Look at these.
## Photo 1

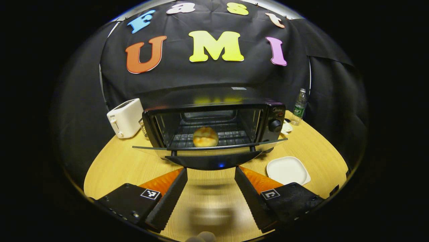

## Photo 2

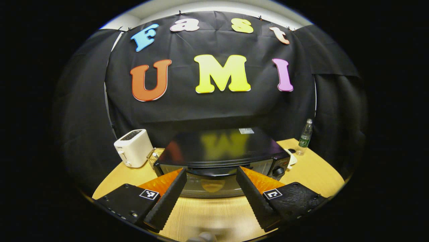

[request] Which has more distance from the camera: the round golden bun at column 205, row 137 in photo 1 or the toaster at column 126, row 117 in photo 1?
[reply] toaster
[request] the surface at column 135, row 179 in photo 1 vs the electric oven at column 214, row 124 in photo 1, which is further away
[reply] electric oven at column 214, row 124 in photo 1
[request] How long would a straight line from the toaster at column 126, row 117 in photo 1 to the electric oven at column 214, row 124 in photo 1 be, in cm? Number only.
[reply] 37.4
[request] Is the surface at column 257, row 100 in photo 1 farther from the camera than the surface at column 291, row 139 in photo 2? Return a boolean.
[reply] false
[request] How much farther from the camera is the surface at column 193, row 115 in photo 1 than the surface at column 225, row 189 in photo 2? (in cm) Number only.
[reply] 17.3
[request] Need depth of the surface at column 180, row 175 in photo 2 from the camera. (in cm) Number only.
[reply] 11.5
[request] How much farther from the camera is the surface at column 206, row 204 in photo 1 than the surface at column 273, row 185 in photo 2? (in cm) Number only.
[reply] 9.2
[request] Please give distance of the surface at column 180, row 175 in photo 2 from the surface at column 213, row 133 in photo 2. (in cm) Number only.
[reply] 23.4
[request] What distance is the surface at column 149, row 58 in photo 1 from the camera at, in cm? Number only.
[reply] 42.9
